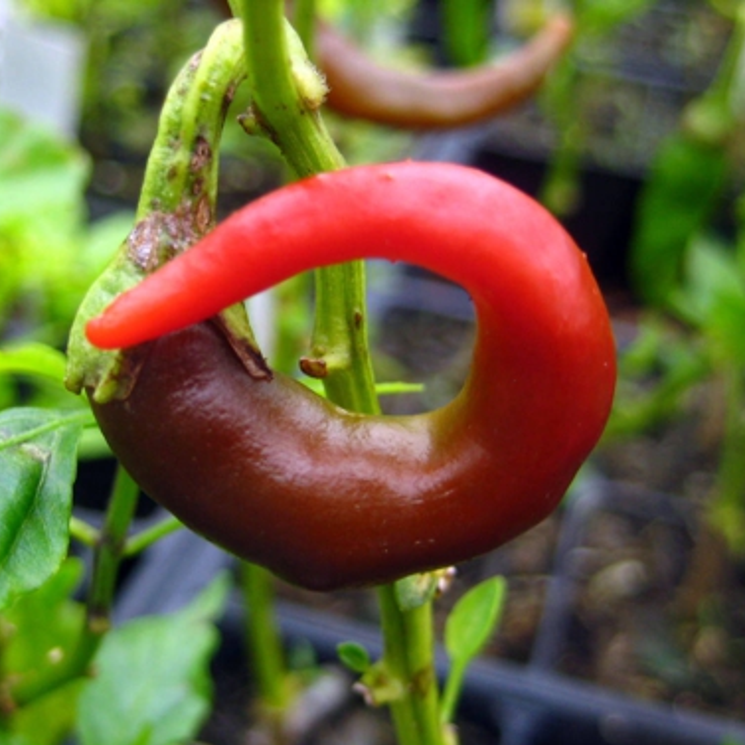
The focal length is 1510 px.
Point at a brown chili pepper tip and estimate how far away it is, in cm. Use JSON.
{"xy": [435, 85], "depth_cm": 25.2}
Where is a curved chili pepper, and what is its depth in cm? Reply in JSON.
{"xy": [329, 451], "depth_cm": 12.7}
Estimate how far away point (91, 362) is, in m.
0.125
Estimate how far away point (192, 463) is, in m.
0.126
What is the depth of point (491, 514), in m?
0.127
